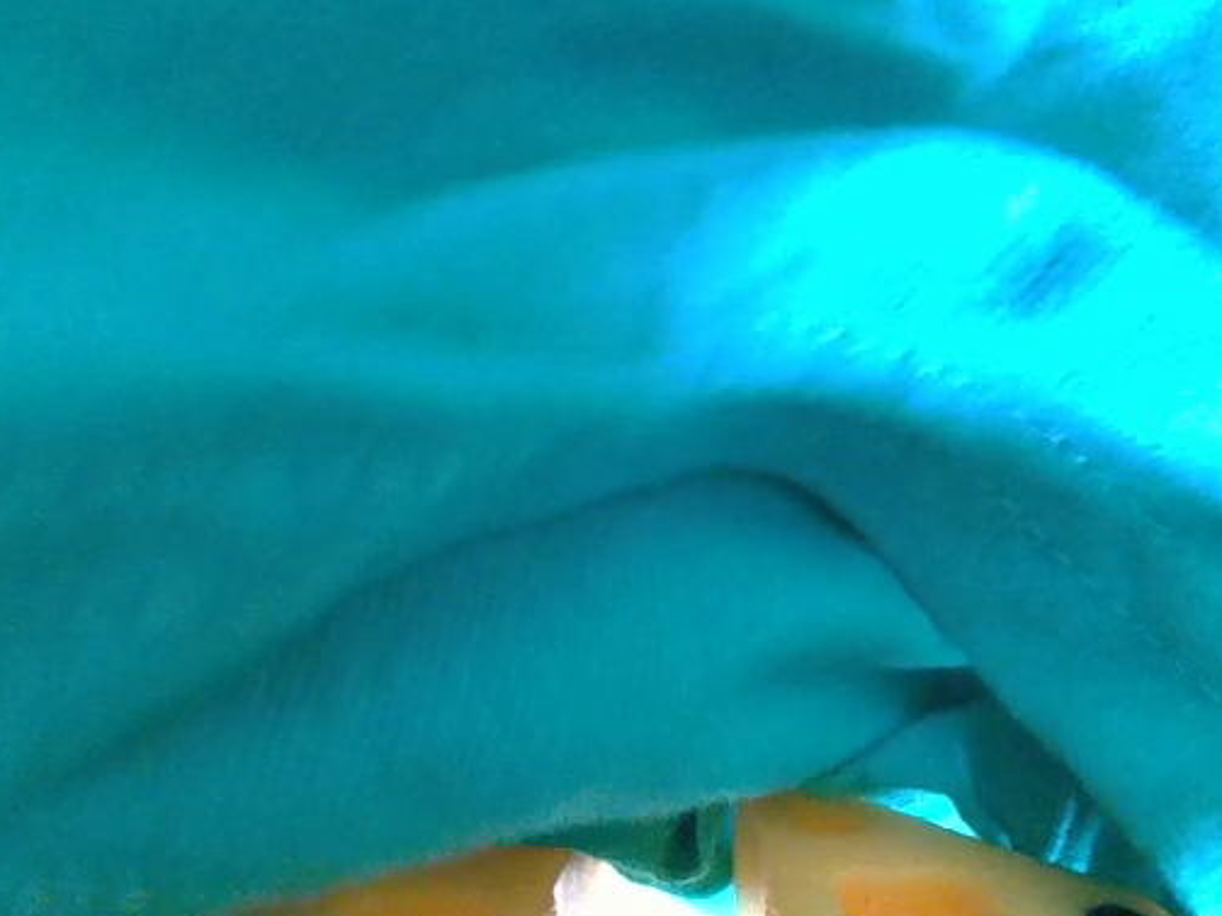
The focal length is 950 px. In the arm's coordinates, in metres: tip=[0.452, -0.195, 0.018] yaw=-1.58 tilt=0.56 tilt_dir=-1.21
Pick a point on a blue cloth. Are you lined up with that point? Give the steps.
Blue cloth: pixel (591, 368)
Going straight down, the gripper lands at: (658, 814)
Gap right in the picture ≈ -0.010 m
Gap up in the picture ≈ 0.047 m
Picture right, in the arm's axes = (cos(yaw), sin(yaw)) = (cos(-1.58), sin(-1.58)) = (-0.009, -1.000)
Picture up, in the arm's axes = (-sin(yaw), cos(yaw)) = (1.000, -0.009)
Move = gap right × picture right + gap up × picture up = -0.010 × (-0.009, -1.000) + 0.047 × (1.000, -0.009) = (0.047, 0.010) m
Target = tip + move = (0.452, -0.195) + (0.047, 0.010) = (0.499, -0.185) m
Distance to move = √(0.047² + 0.010²) = 0.048 m
Lined up (within 0.02 m)? 0.048 ≥ 0.02, so no
